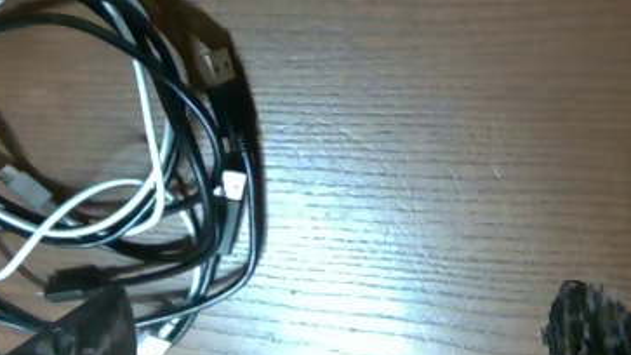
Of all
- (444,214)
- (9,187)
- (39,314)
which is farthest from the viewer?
(39,314)

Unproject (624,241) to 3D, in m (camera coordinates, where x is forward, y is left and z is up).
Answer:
(0.227, -0.126, -0.026)

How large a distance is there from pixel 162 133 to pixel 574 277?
18.4cm

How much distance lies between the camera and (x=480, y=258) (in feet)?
0.78

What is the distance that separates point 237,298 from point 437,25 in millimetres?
149

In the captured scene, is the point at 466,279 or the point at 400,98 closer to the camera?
the point at 400,98

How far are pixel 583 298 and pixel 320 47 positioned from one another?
15.1 cm

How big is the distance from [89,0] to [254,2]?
6.3cm

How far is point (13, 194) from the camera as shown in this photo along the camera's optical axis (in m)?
0.26

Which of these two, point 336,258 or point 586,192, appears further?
point 336,258

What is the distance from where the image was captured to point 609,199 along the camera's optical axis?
22.2 centimetres

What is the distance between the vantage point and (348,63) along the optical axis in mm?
217

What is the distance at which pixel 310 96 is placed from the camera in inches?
8.81

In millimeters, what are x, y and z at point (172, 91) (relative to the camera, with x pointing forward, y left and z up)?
(221, 55, 34)

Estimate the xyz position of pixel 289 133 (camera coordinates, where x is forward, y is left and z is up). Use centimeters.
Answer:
(23.1, 1.0, 1.8)

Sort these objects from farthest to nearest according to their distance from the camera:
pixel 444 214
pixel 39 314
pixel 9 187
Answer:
1. pixel 39 314
2. pixel 9 187
3. pixel 444 214

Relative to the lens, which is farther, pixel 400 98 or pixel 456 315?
pixel 456 315

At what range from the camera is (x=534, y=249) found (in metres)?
0.23

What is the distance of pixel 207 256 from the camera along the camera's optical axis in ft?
0.81

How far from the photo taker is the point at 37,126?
0.25 meters

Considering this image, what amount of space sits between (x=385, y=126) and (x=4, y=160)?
6.67 inches

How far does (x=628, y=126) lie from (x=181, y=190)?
0.18m

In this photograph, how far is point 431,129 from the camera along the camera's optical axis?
0.727 ft
